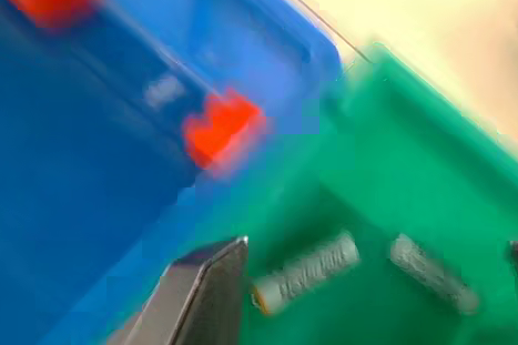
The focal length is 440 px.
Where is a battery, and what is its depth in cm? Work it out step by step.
Location: (273, 292)
Edge pixels: (297, 259), (313, 288)
Size in pixels = √((313 − 297)² + (288 − 259)²) = 33 px
True size ≈ 1.4 cm
Depth = focal length × true size / size in pixels = 440 × 1.4 / 33 = 18.7 cm
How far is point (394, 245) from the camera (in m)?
0.199
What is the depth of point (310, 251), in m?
0.184
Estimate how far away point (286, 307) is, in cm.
17.9
